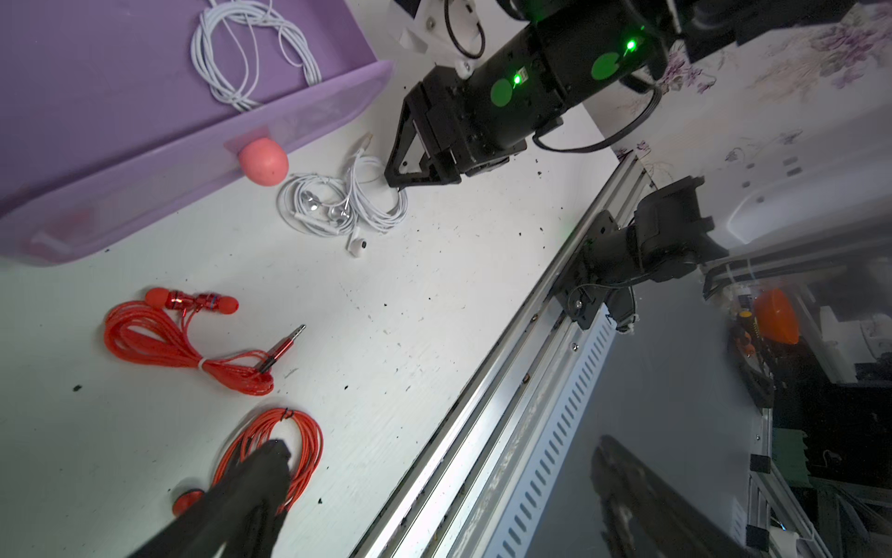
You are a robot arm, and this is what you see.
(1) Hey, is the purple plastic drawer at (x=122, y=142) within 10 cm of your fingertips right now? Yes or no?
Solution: No
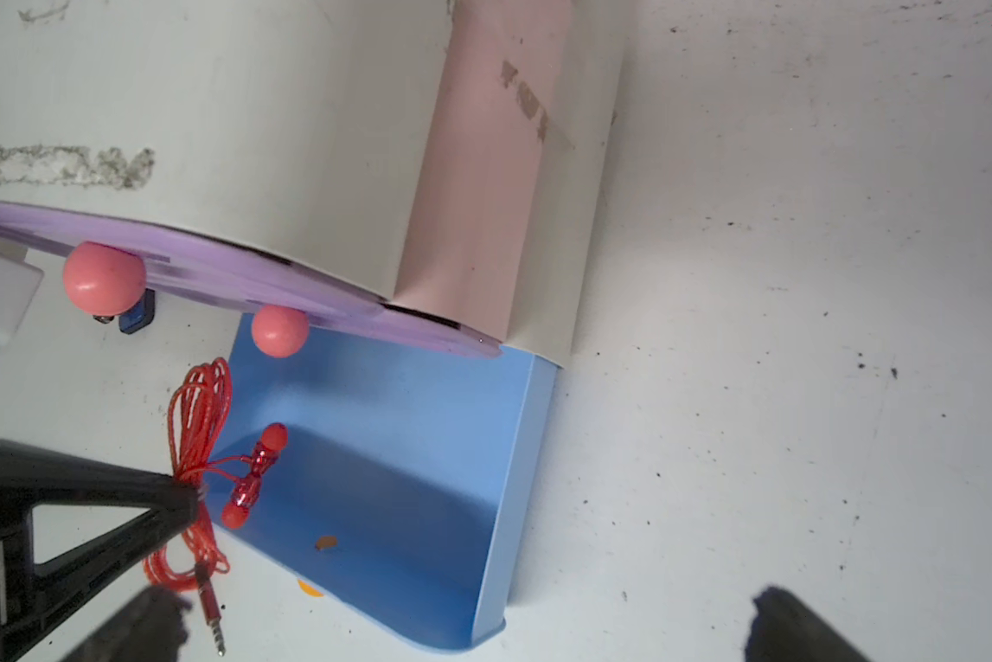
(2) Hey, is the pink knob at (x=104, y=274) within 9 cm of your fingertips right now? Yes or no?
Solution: No
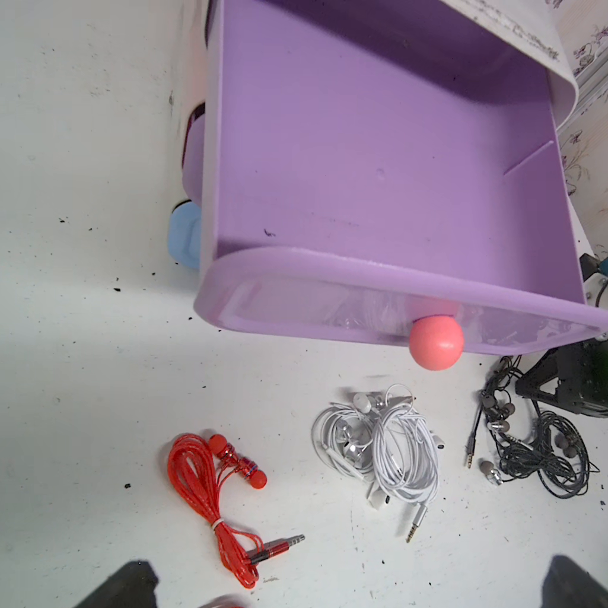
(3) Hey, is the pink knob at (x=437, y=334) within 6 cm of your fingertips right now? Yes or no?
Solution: No
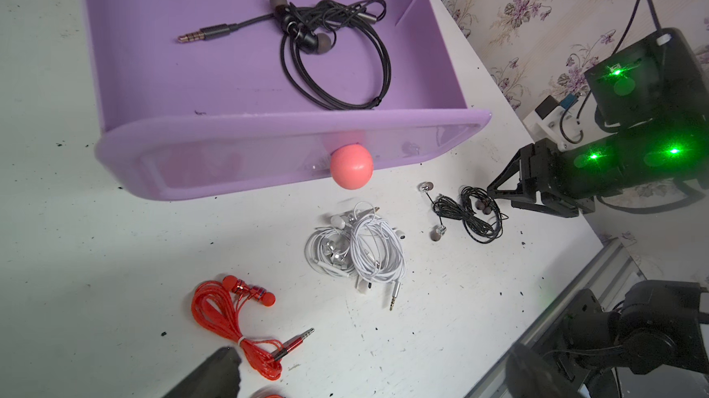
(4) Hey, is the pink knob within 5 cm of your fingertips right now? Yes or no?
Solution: No
